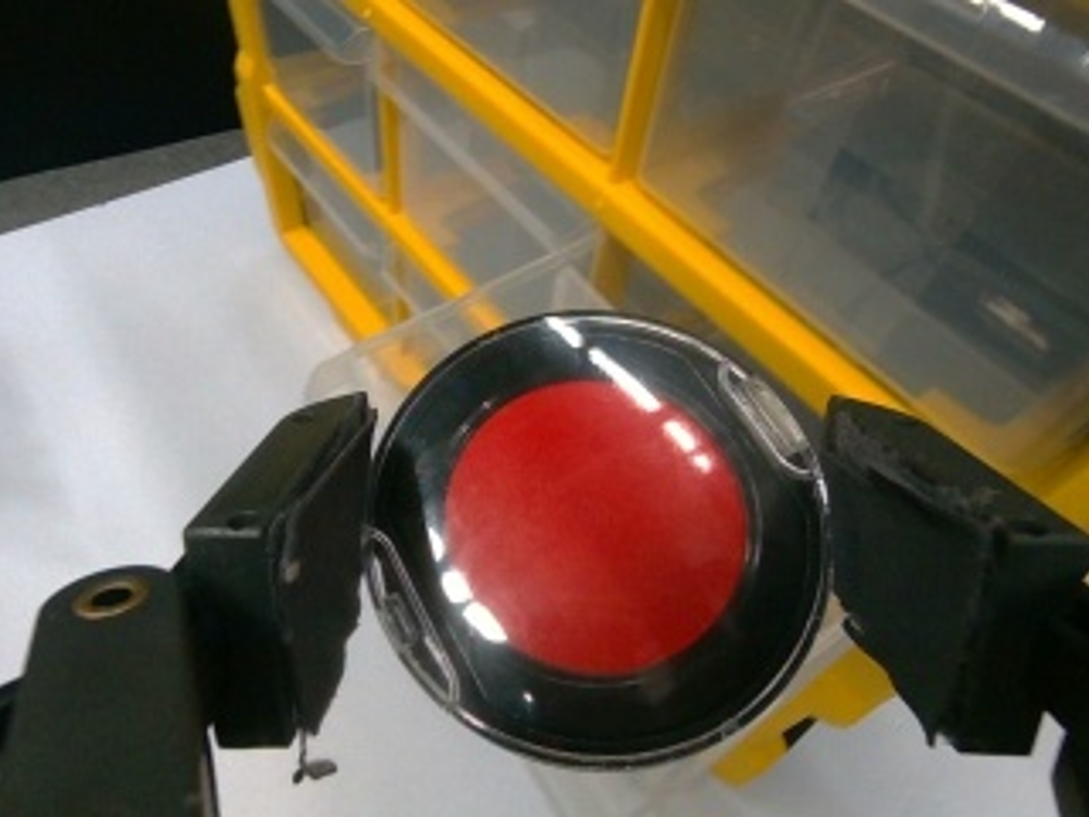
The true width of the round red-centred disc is 33 mm.
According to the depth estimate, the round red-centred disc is 82 mm from the camera.
